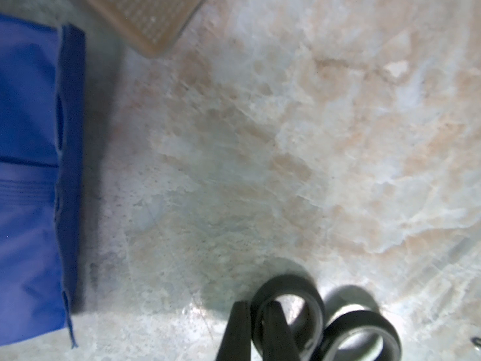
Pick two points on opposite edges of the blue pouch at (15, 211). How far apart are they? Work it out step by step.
Real span ≈ 10.7 cm
Opposite edges: (15, 18), (15, 342)
Span in the image = 342 - 18 = 324 px
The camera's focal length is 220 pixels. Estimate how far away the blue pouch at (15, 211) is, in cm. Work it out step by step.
Distance from the camera = focal length × real span / span in the image = 220 × 10.7 / 324 = 7.3 cm
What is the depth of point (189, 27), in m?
0.079
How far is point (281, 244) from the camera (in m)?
0.093
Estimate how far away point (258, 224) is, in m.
0.092
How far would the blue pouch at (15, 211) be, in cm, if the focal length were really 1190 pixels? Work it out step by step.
Distance from the camera = focal length × real span / span in the image = 1190 × 10.7 / 324 = 39.3 cm
